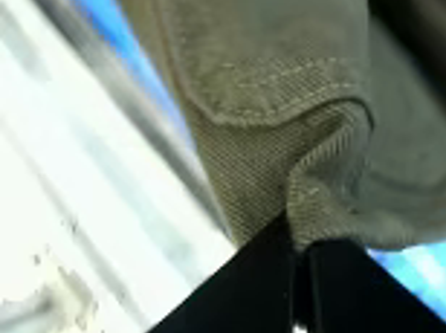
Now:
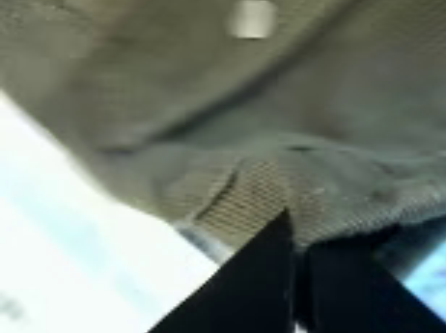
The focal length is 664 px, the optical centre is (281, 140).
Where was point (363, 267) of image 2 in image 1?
on the gripper
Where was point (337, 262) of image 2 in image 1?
on the gripper
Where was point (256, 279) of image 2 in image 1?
on the gripper
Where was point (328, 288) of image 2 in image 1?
on the gripper
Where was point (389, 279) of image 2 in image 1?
on the gripper
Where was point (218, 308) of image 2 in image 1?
on the gripper
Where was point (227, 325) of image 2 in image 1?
on the gripper
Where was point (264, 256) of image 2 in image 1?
on the gripper
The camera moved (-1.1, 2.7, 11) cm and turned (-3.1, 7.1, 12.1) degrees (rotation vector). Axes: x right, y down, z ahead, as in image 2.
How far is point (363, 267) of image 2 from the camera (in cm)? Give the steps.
Match in image 1: it moves with the camera, so can't triangulate
Depth ~ 12.6 cm
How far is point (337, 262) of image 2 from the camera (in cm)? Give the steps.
Match in image 1: it moves with the camera, so can't triangulate
Depth ~ 12.9 cm
